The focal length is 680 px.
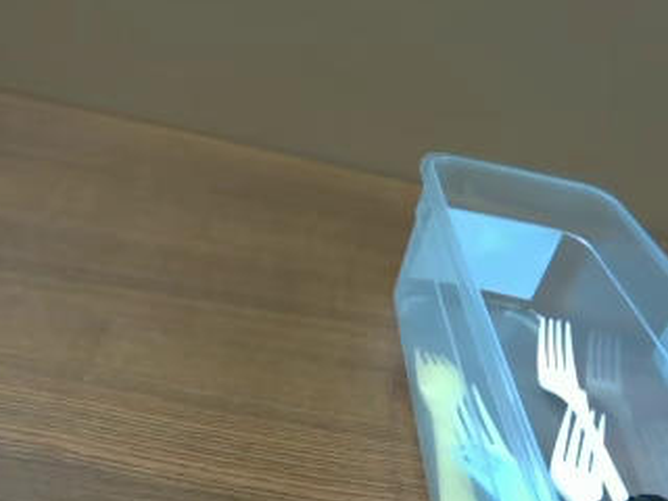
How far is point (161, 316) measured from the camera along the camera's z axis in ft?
1.278

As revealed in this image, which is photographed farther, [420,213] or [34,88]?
[34,88]

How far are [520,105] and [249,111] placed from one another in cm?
23.9

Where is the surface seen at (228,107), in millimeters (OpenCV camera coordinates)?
(-95, -127, 609)

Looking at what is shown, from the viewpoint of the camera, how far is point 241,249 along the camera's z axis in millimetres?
472

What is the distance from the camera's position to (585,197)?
1.460 feet

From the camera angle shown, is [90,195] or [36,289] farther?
[90,195]

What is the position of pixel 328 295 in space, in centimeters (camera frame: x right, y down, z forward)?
(-0.4, 3.0, 45.1)

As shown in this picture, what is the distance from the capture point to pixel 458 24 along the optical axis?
57.0cm

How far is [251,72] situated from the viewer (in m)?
0.591

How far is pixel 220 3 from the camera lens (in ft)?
1.838

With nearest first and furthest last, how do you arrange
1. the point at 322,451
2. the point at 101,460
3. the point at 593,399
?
the point at 101,460 < the point at 322,451 < the point at 593,399

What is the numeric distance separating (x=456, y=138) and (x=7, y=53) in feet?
1.319

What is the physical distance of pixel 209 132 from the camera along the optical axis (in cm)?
62.1

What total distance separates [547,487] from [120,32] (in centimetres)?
51.0

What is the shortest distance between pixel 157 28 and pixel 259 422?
0.376 metres

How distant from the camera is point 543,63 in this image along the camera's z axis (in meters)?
0.587

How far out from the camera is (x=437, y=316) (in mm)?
353

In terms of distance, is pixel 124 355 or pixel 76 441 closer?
pixel 76 441

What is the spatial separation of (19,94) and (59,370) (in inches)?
14.22

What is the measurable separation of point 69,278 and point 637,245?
33.9 centimetres

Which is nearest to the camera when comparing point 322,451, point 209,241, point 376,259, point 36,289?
point 322,451

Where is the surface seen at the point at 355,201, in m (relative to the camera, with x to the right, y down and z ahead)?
(0.017, -0.041, 0.579)
